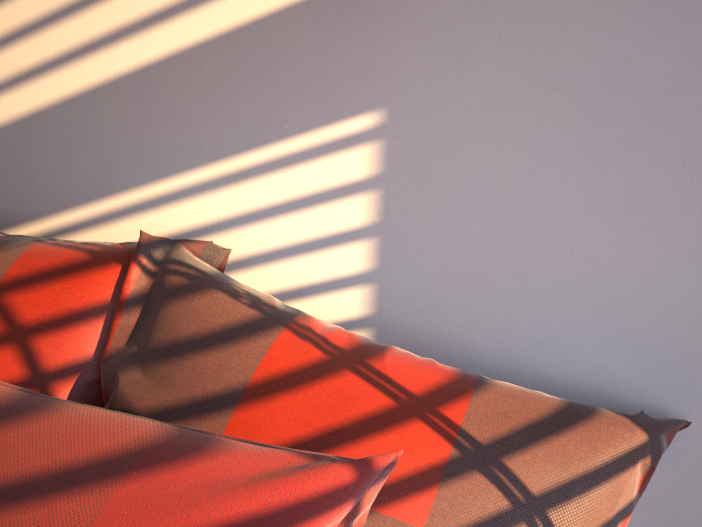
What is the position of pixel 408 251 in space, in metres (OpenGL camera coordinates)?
(0.08, 0.02, -1.27)

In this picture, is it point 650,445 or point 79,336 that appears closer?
point 650,445

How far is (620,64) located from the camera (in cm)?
108

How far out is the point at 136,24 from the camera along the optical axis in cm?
141

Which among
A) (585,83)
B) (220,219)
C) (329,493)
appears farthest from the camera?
(220,219)

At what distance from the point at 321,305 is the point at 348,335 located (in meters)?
0.23

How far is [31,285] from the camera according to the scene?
1.25 meters

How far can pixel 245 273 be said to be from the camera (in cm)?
141

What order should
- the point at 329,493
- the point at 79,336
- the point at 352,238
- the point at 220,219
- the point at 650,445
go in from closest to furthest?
1. the point at 329,493
2. the point at 650,445
3. the point at 79,336
4. the point at 352,238
5. the point at 220,219

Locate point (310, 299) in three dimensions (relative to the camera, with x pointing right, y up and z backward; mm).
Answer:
(-63, -56, -1365)

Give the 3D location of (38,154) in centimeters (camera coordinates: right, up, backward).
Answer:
(-54, 19, -157)

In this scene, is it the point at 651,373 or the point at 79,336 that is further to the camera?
the point at 79,336

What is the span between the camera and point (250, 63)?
1.33m

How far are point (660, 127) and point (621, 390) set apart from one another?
35 centimetres

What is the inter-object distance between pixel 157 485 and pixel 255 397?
0.72 feet

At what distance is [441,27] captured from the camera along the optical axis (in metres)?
1.18

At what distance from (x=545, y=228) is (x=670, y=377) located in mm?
258

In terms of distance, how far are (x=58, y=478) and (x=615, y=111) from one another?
773mm

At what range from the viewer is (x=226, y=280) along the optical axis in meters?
1.20

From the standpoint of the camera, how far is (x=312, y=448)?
99 cm

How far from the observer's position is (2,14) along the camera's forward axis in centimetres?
154

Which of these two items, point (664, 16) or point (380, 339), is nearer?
point (664, 16)

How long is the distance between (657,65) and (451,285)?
1.32ft
